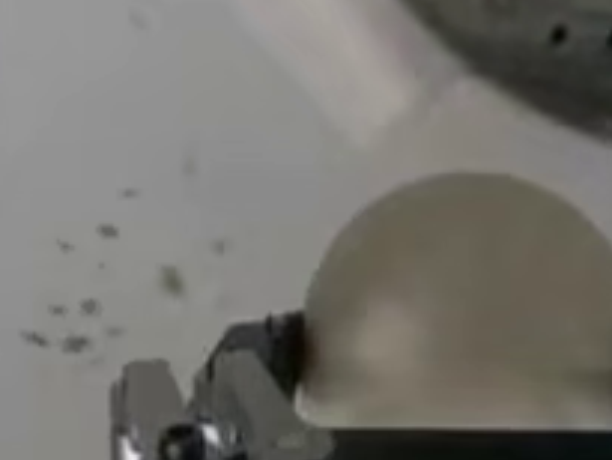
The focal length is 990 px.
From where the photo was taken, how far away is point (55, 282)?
502 mm

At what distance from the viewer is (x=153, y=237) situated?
506 millimetres

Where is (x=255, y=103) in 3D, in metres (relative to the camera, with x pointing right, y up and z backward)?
(-0.024, 0.063, -0.492)

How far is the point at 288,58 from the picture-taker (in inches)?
11.49

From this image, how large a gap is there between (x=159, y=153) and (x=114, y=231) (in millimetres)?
44

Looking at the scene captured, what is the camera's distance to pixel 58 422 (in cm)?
53.0

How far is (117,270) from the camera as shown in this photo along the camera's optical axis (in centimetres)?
50.8

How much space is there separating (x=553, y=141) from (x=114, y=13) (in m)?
0.243

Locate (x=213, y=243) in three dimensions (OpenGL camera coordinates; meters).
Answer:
(-0.045, -0.006, -0.514)

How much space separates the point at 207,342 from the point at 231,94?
0.132 m

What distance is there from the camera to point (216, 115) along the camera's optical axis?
490 millimetres

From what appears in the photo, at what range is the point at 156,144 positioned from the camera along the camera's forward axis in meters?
0.489

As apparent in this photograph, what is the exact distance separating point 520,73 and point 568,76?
2.14 inches

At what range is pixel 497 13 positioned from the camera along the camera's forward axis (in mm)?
348

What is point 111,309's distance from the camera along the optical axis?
20.26 inches

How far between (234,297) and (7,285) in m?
0.109

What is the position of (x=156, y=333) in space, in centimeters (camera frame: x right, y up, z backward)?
(-7.4, -5.1, -52.5)
